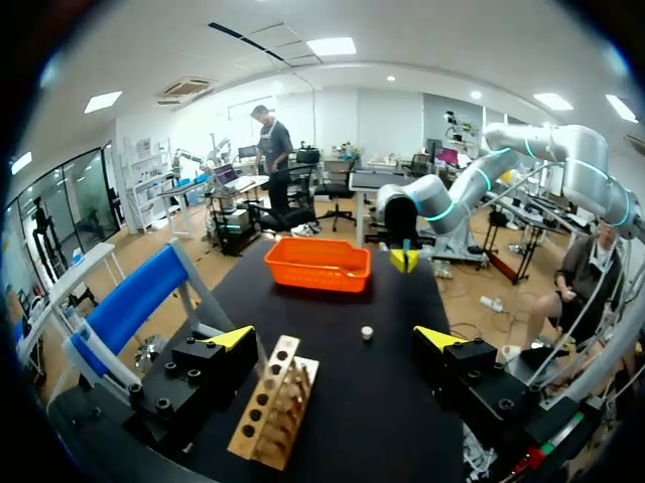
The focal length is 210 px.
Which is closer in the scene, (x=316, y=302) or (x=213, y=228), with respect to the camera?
(x=316, y=302)

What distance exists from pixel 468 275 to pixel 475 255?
0.319 metres

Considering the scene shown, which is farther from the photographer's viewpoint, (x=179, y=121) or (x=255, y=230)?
(x=179, y=121)

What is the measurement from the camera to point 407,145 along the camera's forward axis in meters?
4.401

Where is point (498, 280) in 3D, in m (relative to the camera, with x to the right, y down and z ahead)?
(1.749, 0.298, 1.763)

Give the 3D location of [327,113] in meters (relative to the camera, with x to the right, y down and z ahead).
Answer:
(-0.146, -3.302, 4.308)

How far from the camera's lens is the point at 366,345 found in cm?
44.5

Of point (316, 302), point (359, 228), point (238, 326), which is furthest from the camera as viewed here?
point (359, 228)

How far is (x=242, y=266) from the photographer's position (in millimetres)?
715

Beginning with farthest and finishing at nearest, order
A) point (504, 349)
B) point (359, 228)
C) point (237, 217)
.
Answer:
point (237, 217)
point (359, 228)
point (504, 349)

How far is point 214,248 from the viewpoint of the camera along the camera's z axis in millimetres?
2439

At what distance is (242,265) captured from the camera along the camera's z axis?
0.720 meters

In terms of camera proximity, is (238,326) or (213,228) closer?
(238,326)

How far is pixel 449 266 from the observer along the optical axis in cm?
201.7

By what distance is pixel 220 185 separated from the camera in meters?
1.896

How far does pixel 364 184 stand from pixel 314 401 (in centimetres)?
176.9

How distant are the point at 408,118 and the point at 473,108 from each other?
1.834 meters

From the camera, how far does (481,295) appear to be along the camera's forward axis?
1.599 metres

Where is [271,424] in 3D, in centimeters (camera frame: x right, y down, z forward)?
(-10.0, 28.1, 25.4)

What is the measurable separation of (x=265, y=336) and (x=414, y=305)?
39.8cm

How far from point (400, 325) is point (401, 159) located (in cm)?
491.7

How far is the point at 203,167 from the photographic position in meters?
2.228

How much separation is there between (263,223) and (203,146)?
4.491 meters
